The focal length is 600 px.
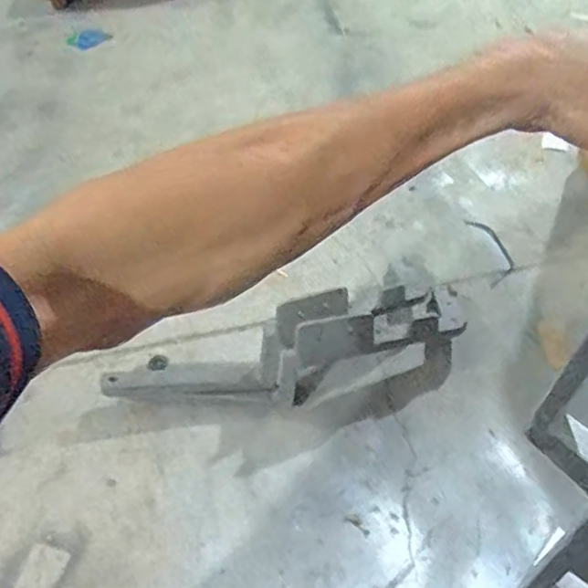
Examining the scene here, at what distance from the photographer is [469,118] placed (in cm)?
31.9

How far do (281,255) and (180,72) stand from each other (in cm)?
114.9

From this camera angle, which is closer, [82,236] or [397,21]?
[82,236]

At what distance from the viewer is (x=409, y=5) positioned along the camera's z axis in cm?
152.4

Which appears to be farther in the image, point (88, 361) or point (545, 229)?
point (545, 229)

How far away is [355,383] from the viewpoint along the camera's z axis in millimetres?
840

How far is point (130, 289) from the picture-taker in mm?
286

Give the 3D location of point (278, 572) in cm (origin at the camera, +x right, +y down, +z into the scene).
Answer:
(-1.8, 30.8, 66.2)

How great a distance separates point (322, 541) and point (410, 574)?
0.10 m

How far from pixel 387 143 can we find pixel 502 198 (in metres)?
0.84

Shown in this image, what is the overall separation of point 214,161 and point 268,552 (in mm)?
527

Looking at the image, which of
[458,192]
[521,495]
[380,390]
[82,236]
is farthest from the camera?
[458,192]

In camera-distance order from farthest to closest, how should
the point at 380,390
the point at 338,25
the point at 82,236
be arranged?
the point at 338,25
the point at 380,390
the point at 82,236

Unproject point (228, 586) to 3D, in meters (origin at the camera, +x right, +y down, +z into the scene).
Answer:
(-0.071, 0.319, 0.654)

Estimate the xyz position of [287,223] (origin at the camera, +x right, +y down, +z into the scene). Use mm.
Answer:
(-3, -35, 297)

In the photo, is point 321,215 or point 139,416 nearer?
point 321,215

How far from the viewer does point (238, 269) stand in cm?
30.3

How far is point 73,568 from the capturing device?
2.152ft

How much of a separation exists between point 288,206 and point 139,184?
72 mm

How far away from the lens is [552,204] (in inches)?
42.06

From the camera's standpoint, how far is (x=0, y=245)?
258 millimetres

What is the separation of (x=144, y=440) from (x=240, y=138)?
0.57m

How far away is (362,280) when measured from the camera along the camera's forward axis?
957mm
